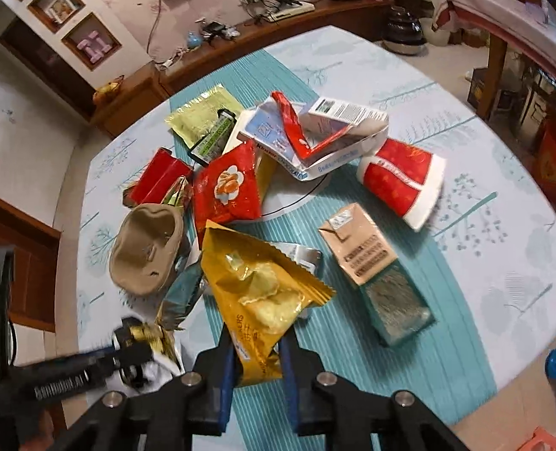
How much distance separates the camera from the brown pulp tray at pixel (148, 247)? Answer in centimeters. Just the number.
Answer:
28.7
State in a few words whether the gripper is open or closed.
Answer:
Partly open, fingers apart
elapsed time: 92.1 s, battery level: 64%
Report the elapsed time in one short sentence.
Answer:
The elapsed time is 92.1 s.
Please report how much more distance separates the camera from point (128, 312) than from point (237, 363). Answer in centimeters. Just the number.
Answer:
17.9
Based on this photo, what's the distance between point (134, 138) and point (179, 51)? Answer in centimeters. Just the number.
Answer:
156.0
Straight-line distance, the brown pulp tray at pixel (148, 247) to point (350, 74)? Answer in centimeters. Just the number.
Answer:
38.2
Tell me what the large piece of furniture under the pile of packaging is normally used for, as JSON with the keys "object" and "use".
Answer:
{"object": "table", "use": "holding things such as meals or work at a convenient height"}
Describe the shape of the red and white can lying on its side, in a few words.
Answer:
A cylinder
